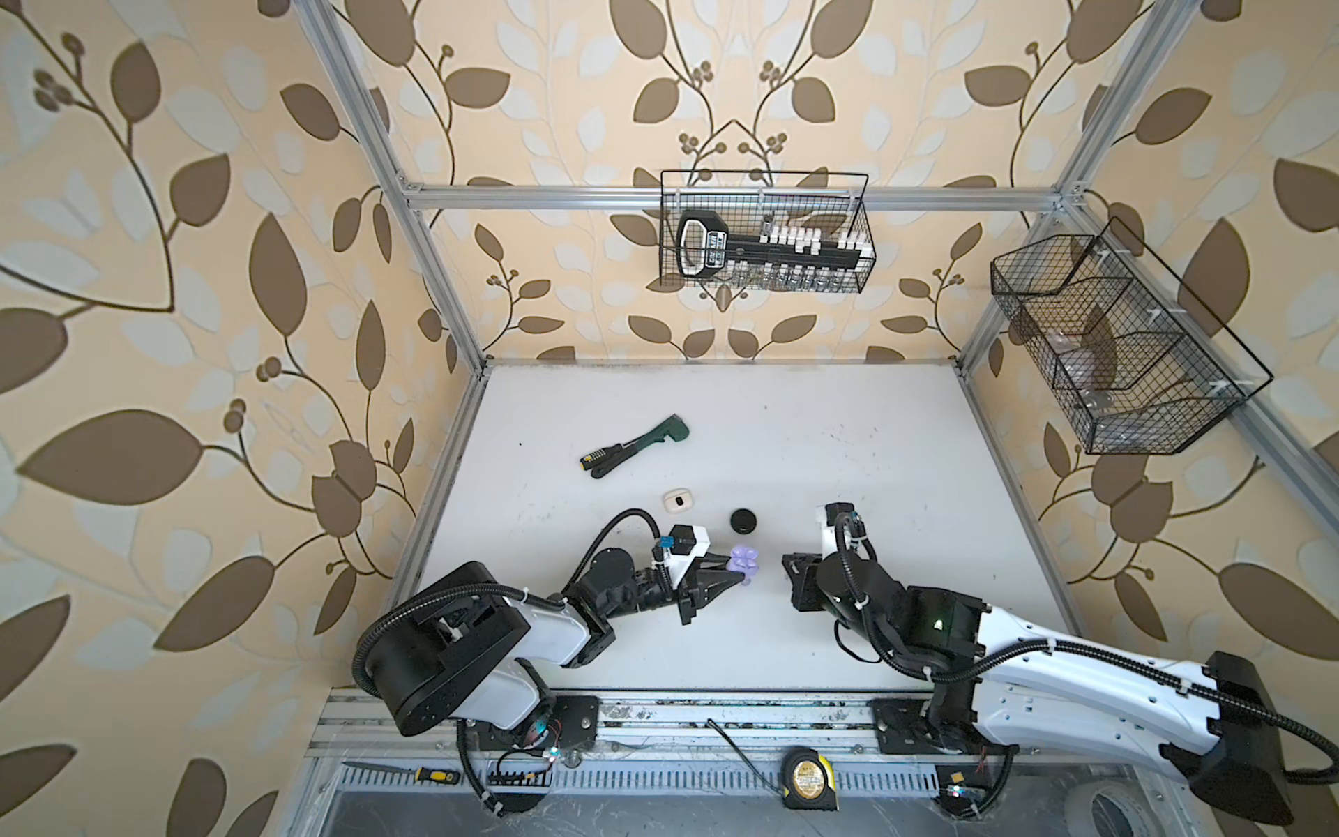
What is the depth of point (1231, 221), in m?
0.654
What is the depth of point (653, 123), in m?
0.849
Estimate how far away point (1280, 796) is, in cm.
40.8
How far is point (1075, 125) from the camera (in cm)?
85.2
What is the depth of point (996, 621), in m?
0.525
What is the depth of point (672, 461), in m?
1.064
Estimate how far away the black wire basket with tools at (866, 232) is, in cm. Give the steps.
Real size ~ 19.9 cm
Edges: (863, 291), (869, 173)
Size in pixels = sqrt((869 - 863)**2 + (291 - 173)**2) = 118 px
Focal length ~ 510 px
Distance = focal length * real size / size in pixels = 510 * 19.9 / 118 = 86.0 cm
